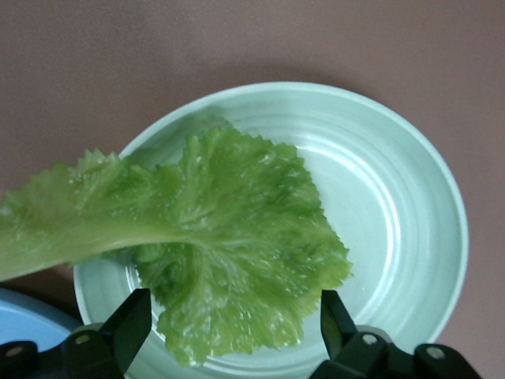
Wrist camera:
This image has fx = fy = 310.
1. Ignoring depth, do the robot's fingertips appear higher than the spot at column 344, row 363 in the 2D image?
yes
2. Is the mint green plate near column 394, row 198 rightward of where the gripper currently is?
yes
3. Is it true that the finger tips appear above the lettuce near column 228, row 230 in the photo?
no
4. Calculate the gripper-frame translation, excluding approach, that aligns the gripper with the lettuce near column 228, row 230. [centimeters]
0 to the left / 5 up
